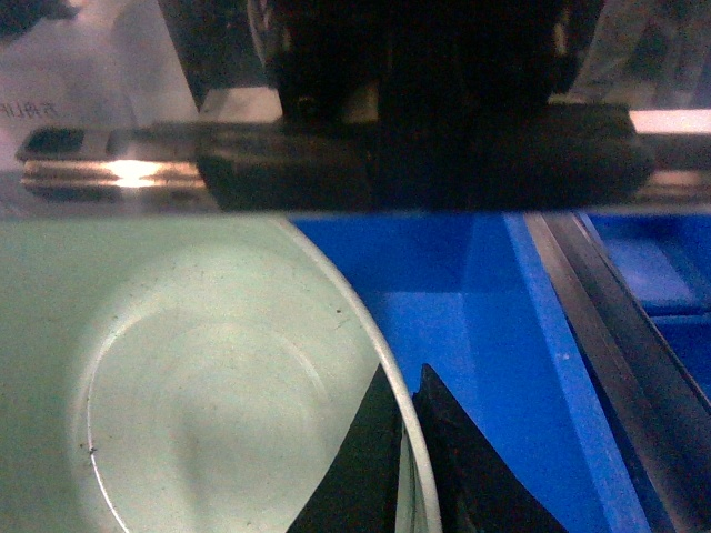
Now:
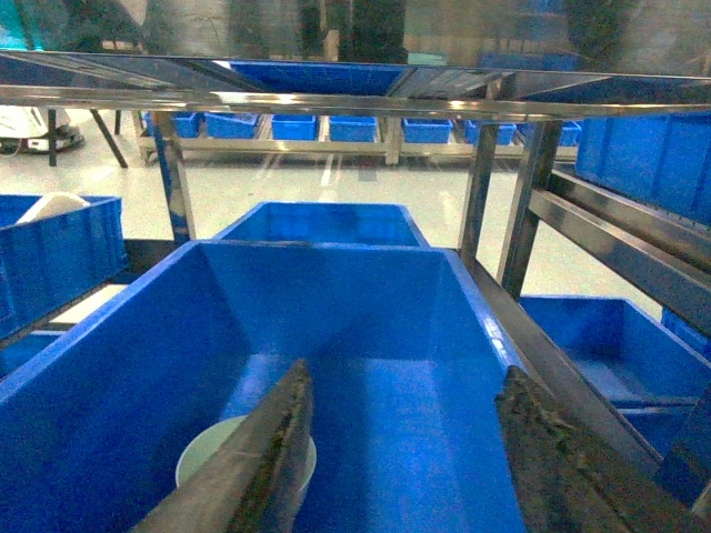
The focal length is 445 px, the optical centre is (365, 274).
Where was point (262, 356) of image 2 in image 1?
hidden
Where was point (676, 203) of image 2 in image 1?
out of view
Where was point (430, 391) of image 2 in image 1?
[461, 335]
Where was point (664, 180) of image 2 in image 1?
out of view
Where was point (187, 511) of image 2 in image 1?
on the gripper
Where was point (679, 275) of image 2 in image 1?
out of view
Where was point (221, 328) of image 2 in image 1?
hidden
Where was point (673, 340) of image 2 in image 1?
out of view
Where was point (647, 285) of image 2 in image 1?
out of view
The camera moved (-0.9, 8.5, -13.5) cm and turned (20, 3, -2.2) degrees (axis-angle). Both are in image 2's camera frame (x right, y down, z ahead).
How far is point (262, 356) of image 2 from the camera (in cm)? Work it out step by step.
Match in image 1: hidden, so can't triangulate
Depth by eye ≈ 64.5 cm
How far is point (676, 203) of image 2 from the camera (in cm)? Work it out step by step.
Match in image 1: out of view, so can't triangulate
Depth by eye ≈ 69.8 cm
